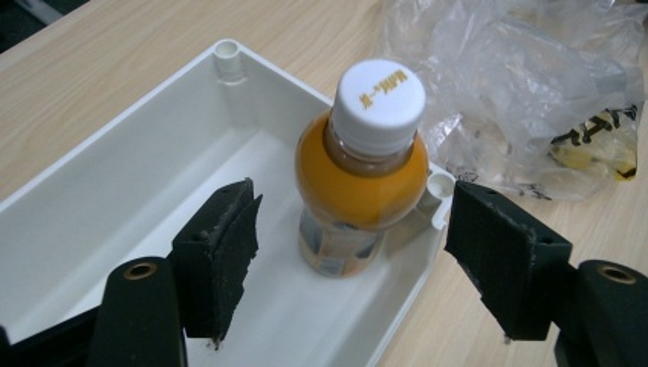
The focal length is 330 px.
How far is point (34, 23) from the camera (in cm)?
130.1
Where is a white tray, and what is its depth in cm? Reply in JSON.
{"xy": [208, 133], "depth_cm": 27.5}
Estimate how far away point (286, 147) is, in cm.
29.0
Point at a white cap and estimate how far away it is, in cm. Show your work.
Location: (379, 104)
Edges: (367, 153), (389, 62)
Size in the image = sqrt((389 - 367)^2 + (153 - 62)^2) = 94 px
Physical size: about 3.2 cm
Depth = focal length * physical size / size in the image = 330 * 3.2 / 94 = 11.2 cm
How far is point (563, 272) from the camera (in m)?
0.07
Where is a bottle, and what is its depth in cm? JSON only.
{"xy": [361, 155], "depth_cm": 11.6}
